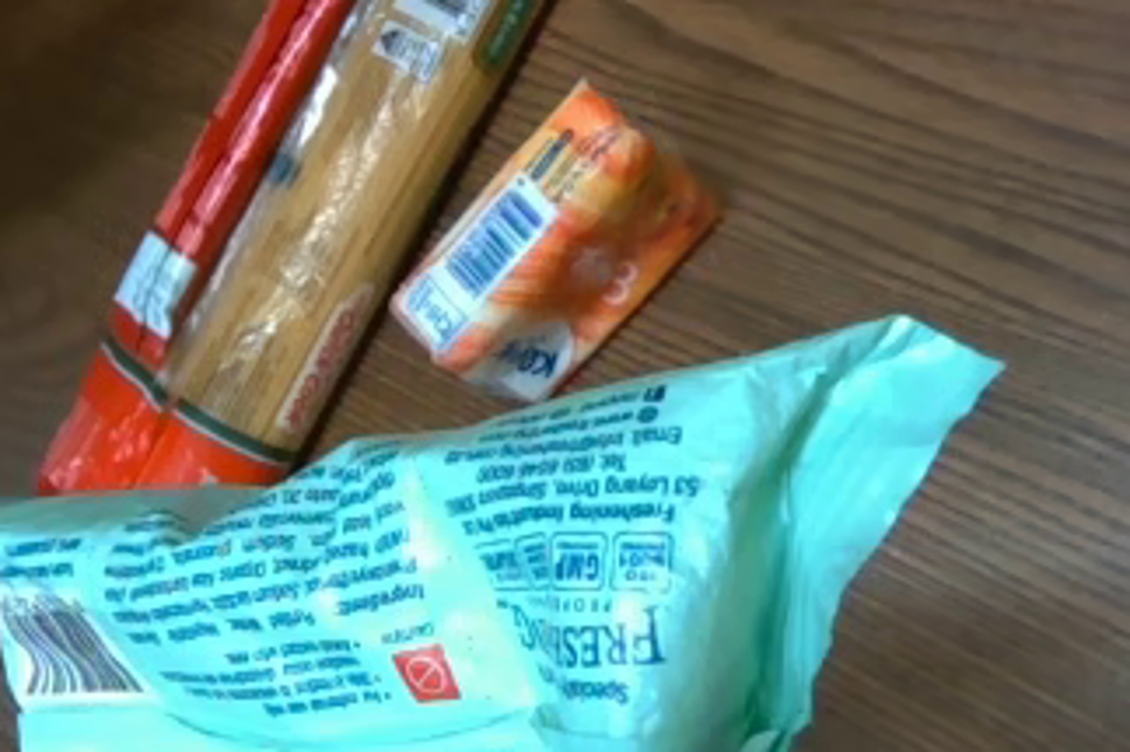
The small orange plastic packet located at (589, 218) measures seven centimetres across.
